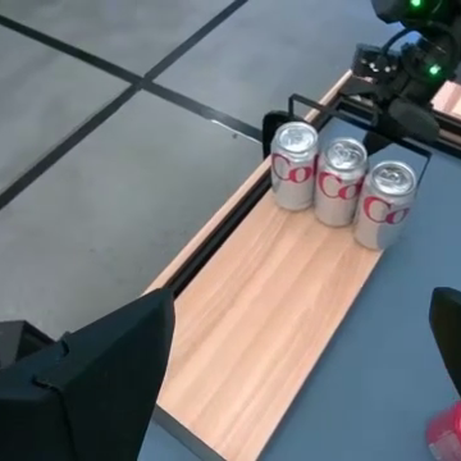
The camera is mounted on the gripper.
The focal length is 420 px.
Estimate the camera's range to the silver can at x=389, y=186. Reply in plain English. Its depth is about 50.8 cm.
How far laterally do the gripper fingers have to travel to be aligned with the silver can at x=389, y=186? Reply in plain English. Roughly 14.3 cm to the right for the silver can at x=389, y=186.
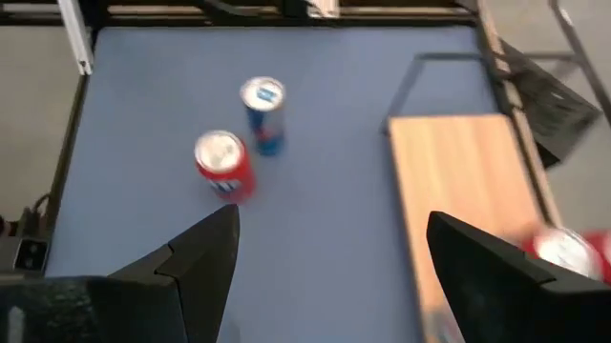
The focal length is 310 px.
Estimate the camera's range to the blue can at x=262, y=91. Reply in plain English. Its depth is about 41.1 cm.
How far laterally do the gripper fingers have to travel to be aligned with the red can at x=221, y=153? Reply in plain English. Roughly 11.7 cm to the left for the red can at x=221, y=153.
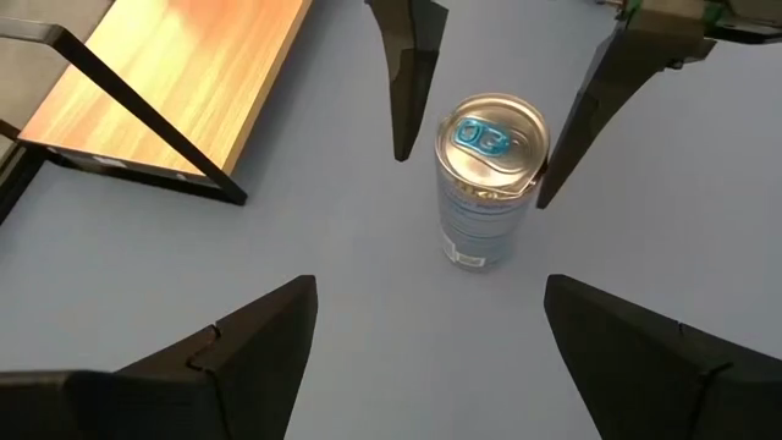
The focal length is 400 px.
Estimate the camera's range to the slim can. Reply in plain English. Its depth is about 17.0 cm.
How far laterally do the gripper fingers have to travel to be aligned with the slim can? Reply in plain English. Roughly 3.2 cm to the right for the slim can.
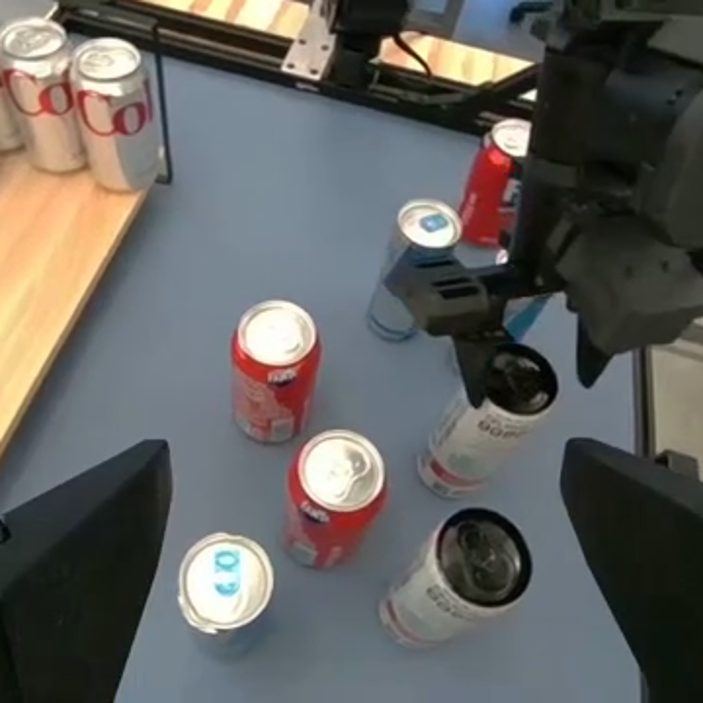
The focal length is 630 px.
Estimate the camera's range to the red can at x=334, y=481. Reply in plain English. Its depth is about 39.4 cm.
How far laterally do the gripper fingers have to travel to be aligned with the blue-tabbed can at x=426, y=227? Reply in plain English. Roughly 8.3 cm to the right for the blue-tabbed can at x=426, y=227.
